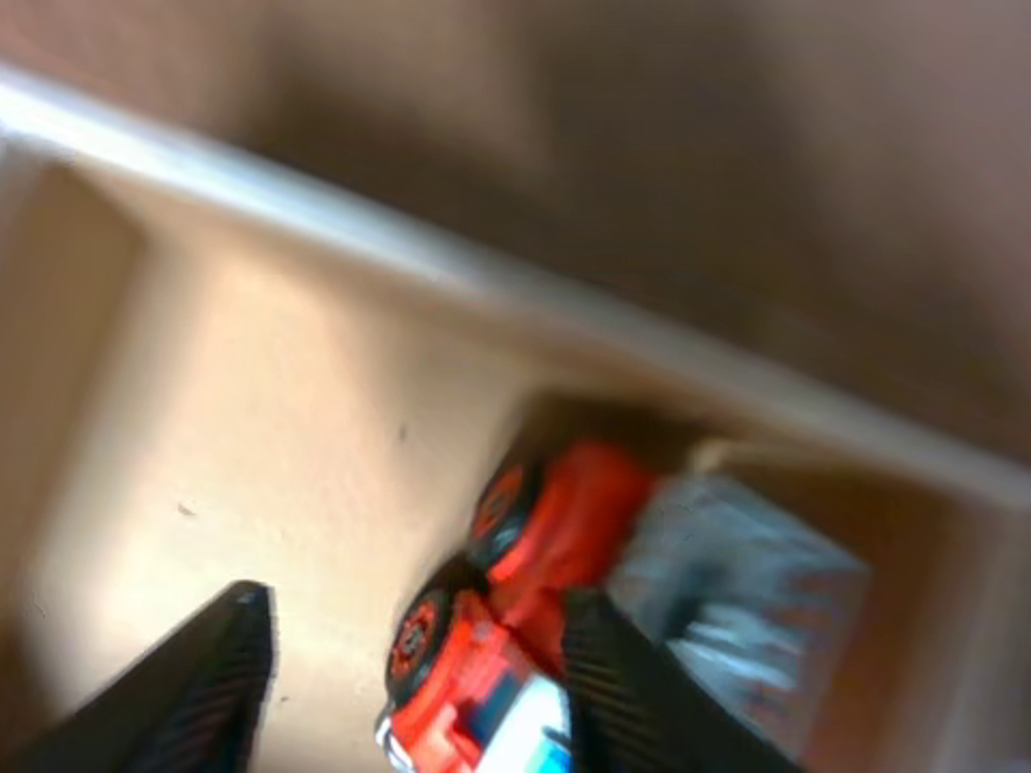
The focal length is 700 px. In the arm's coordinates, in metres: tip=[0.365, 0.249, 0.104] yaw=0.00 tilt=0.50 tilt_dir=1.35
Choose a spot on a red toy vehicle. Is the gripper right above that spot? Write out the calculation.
Red toy vehicle: pixel (477, 636)
Going straight down, the gripper lands at: (368, 523)
Offset right in the picture ~ 0.024 m
Offset up in the picture ~ -0.021 m
Picture right, in the arm's axes = (cos(yaw), sin(yaw)) = (cos(0.00), sin(0.00)) = (1.000, 0.000)
Picture up, in the arm's axes = (-sin(yaw), cos(yaw)) = (0.000, 1.000)
Move = offset right * picture right + offset up * picture up = 0.024 * (1.000, 0.000) + (-0.021) * (0.000, 1.000) = (0.024, -0.021) m
New position = tip + move = (0.365, 0.249) + (0.024, -0.021) = (0.389, 0.228) m
Distance to move = sqrt(0.024**2 + (-0.021)**2) = 0.032 m
Lined up (within 0.02 m)? 0.032 >= 0.02, so no
